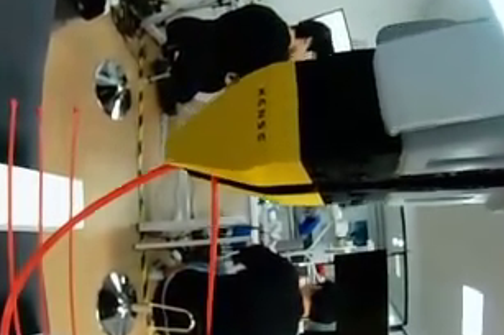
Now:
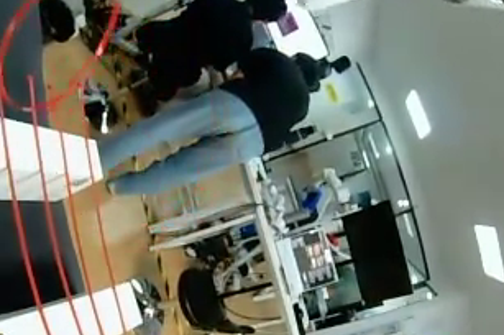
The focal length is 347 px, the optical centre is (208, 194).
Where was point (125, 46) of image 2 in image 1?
[154, 33]
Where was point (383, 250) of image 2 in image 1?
[368, 298]
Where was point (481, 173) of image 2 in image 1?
[482, 237]
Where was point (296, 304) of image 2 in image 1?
hidden
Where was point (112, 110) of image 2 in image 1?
[127, 98]
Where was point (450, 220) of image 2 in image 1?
[440, 274]
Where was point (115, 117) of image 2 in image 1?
[129, 104]
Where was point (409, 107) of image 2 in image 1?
hidden
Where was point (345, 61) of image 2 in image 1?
hidden
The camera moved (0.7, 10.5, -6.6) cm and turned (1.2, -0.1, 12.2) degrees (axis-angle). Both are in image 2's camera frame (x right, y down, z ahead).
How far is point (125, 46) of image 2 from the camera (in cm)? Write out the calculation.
Same point in image 1: (154, 33)
Lens distortion: too large to triangulate
Estimated depth ≈ 254.6 cm
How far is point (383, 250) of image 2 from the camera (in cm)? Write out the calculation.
Same point in image 1: (368, 298)
Lens distortion: too large to triangulate
Estimated depth ≈ 193.1 cm
